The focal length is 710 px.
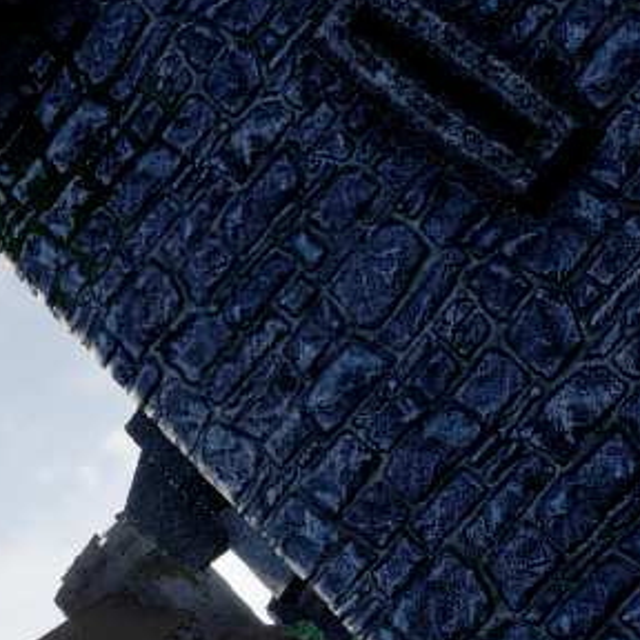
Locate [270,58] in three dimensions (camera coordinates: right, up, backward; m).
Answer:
(-0.46, 2.41, -6.29)

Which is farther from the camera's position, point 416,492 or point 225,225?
point 225,225

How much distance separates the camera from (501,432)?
5760 millimetres

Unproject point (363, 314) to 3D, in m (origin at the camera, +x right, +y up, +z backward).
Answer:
(0.38, 0.08, -6.11)

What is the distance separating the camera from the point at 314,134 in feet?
20.3

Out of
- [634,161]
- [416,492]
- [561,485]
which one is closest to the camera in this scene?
[634,161]

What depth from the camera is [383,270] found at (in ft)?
19.8

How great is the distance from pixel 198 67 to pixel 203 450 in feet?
11.5

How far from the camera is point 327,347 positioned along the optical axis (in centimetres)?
624

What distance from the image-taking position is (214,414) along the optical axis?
6.65 m

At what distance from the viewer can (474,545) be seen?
5890mm

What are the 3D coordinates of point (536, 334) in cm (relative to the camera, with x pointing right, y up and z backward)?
(173, -9, -561)

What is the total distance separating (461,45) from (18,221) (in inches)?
185

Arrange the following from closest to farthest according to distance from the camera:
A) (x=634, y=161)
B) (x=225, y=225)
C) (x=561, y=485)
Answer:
(x=634, y=161) < (x=561, y=485) < (x=225, y=225)

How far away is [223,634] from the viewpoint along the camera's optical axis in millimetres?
55230

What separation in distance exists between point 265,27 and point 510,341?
3.56 metres

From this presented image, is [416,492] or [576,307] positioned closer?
[576,307]

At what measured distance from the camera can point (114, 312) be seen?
698 centimetres

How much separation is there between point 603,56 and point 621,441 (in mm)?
3013

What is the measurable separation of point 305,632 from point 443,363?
1992 inches

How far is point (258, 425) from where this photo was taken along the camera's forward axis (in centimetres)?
650

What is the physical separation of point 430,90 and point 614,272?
208 centimetres

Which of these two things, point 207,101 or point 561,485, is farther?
point 207,101
